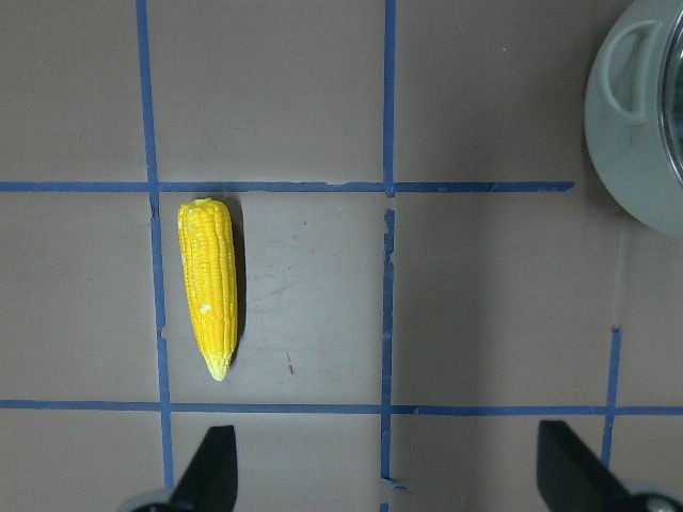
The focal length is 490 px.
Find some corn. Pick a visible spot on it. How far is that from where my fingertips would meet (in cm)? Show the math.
Where the fingertips would meet: at (382, 434), depth ~ 16.0 cm
Corn: at (205, 229), depth ~ 46.5 cm
Ahead = object depth - fingertip depth = 46.5 - 16.0 = 30.5 cm
Right of the fingertips ~ -14.5 cm
Down from the fingertips ~ -8.2 cm
Total distance = sqrt(ahead**2 + right**2 + down**2) = sqrt(30.5**2 + (-14.5)**2 + (-8.2)**2) = 34.8 cm
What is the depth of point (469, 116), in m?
0.479
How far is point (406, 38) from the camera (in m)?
0.468
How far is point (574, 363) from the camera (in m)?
0.518
